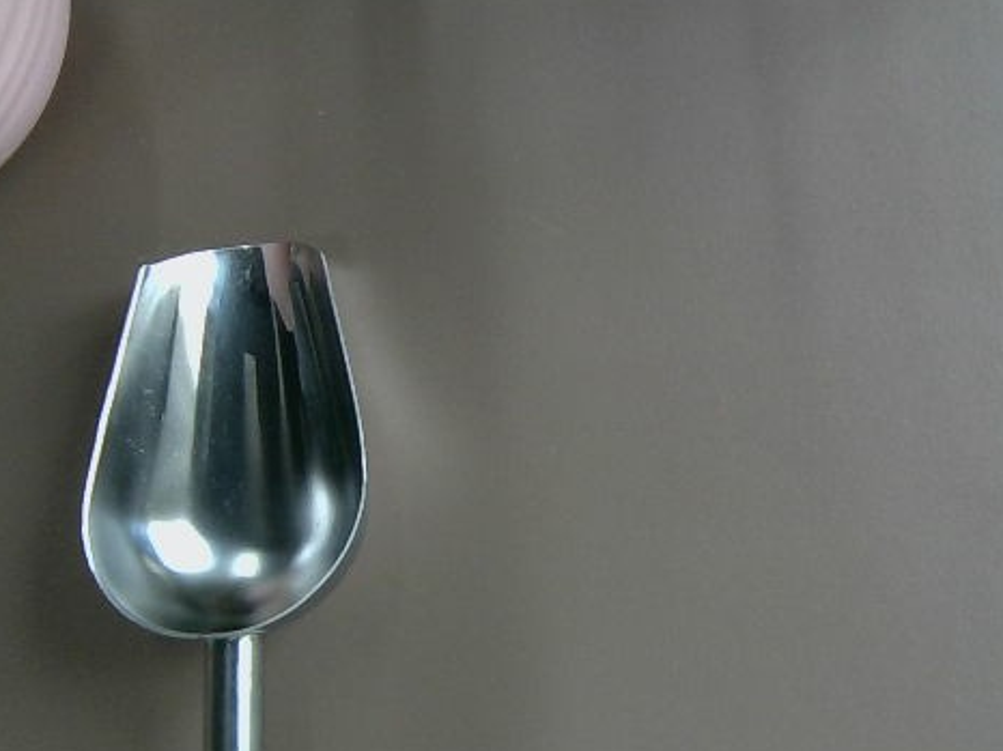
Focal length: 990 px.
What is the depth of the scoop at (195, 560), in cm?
33.5
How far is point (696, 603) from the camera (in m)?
0.371
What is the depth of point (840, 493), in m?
0.374
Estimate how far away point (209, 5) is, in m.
0.399
